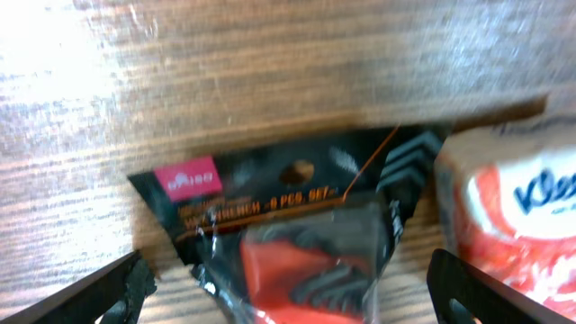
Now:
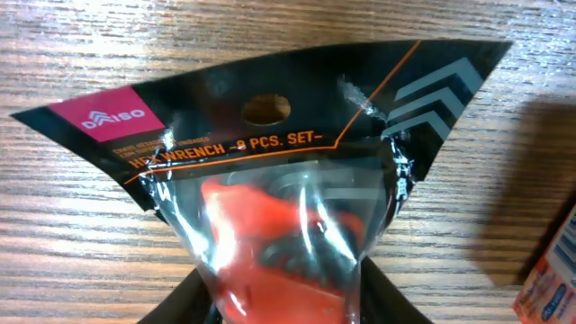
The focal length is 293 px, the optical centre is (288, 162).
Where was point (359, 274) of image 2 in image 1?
on the gripper
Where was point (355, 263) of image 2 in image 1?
moved
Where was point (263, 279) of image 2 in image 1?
moved
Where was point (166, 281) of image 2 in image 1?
out of view
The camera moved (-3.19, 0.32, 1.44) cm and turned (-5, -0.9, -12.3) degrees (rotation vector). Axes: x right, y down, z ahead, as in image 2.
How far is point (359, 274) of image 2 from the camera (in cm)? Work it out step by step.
In image 1: it moves with the camera, so can't triangulate
Depth ~ 7.0 cm
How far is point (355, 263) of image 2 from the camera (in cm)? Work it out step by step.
In image 1: it moved, so can't triangulate
Depth ~ 7.1 cm
